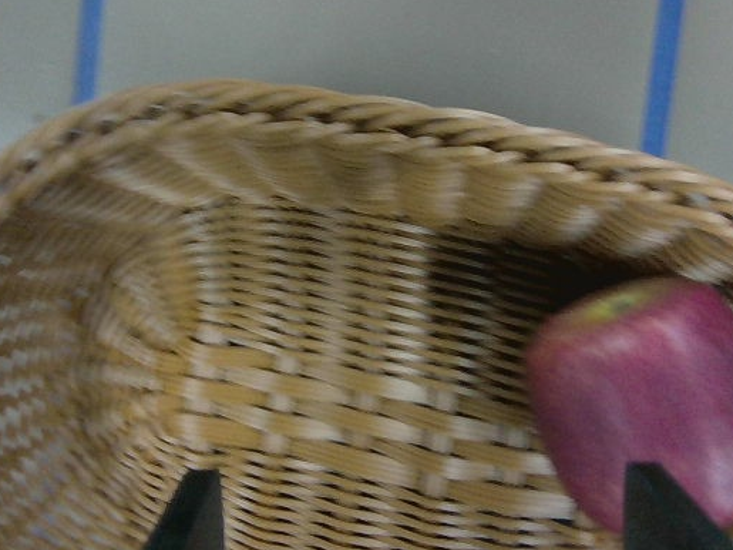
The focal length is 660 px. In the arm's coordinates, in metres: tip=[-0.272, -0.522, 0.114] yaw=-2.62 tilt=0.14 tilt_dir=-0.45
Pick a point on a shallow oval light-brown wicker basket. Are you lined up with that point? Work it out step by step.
Shallow oval light-brown wicker basket: pixel (286, 288)
Spot straight below the gripper: (421, 391)
Offset right in the image ~ -0.051 m
Offset up in the image ~ 0.041 m
Image right, in the arm's axes = (cos(yaw), sin(yaw)) = (cos(-2.62), sin(-2.62)) = (-0.867, -0.498)
Image up, in the arm's axes = (-sin(yaw), cos(yaw)) = (0.498, -0.867)
Move = offset right * image right + offset up * image up = -0.051 * (-0.867, -0.498) + 0.041 * (0.498, -0.867) = (0.065, -0.010) m
New position = tip + move = (-0.272, -0.522) + (0.065, -0.010) = (-0.207, -0.532) m
Distance to move = sqrt(0.065**2 + (-0.010)**2) = 0.066 m
Lined up (within 0.02 m)? 0.066 >= 0.02, so no
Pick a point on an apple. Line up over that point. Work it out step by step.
Apple: pixel (646, 371)
Spot straight below the gripper: (421, 391)
Offset right in the image ~ 0.067 m
Offset up in the image ~ 0.019 m
Image right, in the arm's axes = (cos(yaw), sin(yaw)) = (cos(-2.62), sin(-2.62)) = (-0.867, -0.498)
Image up, in the arm's axes = (-sin(yaw), cos(yaw)) = (0.498, -0.867)
Move = offset right * image right + offset up * image up = 0.067 * (-0.867, -0.498) + 0.019 * (0.498, -0.867) = (-0.049, -0.050) m
New position = tip + move = (-0.272, -0.522) + (-0.049, -0.050) = (-0.321, -0.572) m
Distance to move = sqrt((-0.049)**2 + (-0.050)**2) = 0.070 m
Lined up before the move (within 0.02 m)? 0.070 >= 0.02, so no
